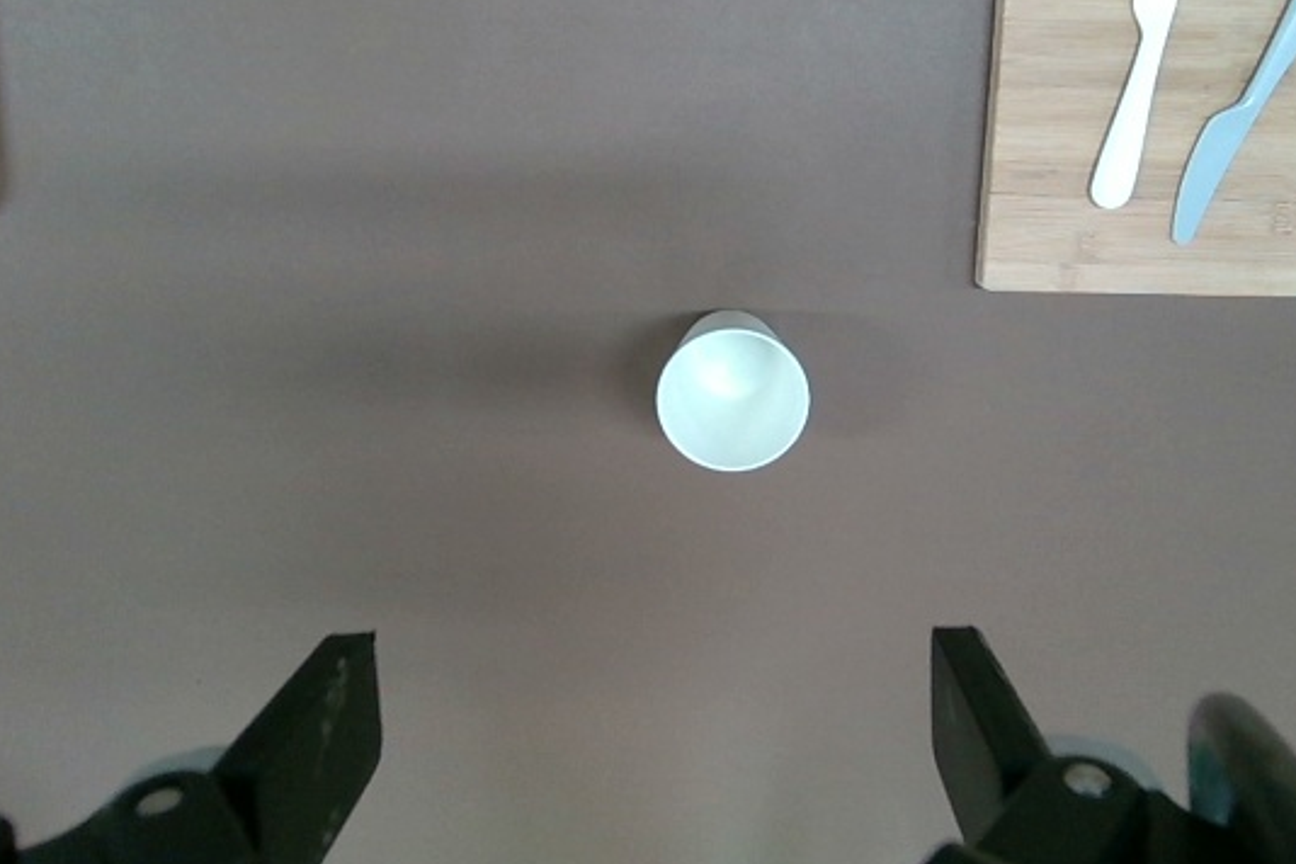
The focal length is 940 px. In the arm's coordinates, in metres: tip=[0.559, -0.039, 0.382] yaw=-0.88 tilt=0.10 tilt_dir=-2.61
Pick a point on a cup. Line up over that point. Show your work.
Cup: pixel (729, 389)
Spot straight below the gripper: (702, 259)
Error right in the image ≈ 0.015 m
Error up in the image ≈ -0.075 m
Image right, in the arm's axes = (cos(yaw), sin(yaw)) = (cos(-0.88), sin(-0.88)) = (0.637, -0.771)
Image up, in the arm's axes = (-sin(yaw), cos(yaw)) = (0.771, 0.637)
Move = error right × image right + error up × image up = 0.015 × (0.637, -0.771) + (-0.075) × (0.771, 0.637) = (-0.048, -0.059) m
New position = tip + move = (0.559, -0.039) + (-0.048, -0.059) = (0.511, -0.098) m
Length of the move = √((-0.048)² + (-0.059)²) = 0.076 m
Lined up already (within 0.02 m)? 0.076 ≥ 0.02, so no
